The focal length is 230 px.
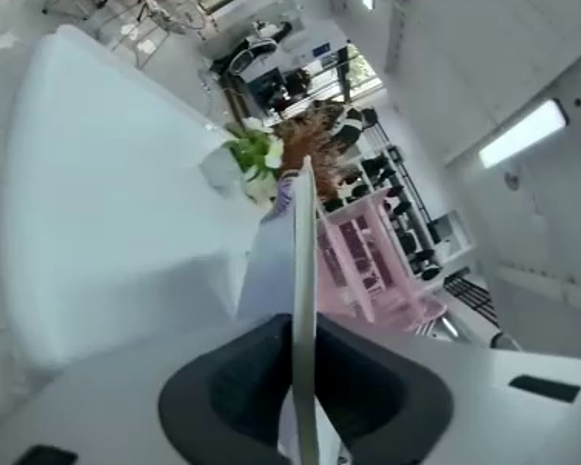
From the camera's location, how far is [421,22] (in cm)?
191.1

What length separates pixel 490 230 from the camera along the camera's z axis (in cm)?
286.3

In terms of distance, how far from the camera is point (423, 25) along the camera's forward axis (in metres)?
1.919

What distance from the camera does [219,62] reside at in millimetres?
3226

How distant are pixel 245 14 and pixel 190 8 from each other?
924mm

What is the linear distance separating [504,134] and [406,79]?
2433mm

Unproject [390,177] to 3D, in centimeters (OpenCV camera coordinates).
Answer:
(142.3, -76.3, 307.4)

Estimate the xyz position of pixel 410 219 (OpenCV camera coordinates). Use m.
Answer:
(1.778, -0.171, 3.205)

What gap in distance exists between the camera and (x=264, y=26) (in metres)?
2.889

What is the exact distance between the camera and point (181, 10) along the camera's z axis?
7.734 feet

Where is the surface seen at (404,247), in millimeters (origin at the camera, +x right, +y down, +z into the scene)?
(1607, 229, 3097)

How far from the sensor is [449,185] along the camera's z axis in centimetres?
327.8

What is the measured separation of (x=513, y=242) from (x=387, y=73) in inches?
133.59

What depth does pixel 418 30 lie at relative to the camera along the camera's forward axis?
205.5cm

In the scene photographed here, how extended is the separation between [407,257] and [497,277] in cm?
166.3

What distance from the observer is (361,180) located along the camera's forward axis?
10.266ft

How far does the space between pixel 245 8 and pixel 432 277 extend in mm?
5134
